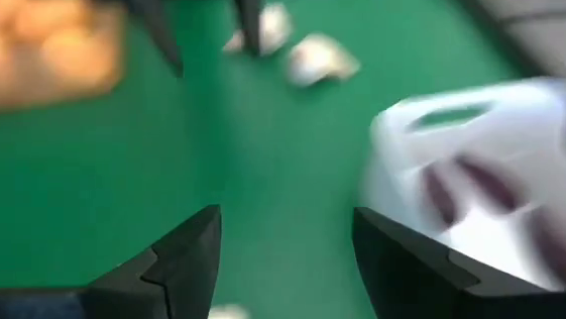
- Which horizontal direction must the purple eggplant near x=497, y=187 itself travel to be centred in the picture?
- left
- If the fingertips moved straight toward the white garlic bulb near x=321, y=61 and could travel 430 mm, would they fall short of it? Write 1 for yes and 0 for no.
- 0
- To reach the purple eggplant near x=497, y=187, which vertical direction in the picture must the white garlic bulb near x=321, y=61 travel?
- down
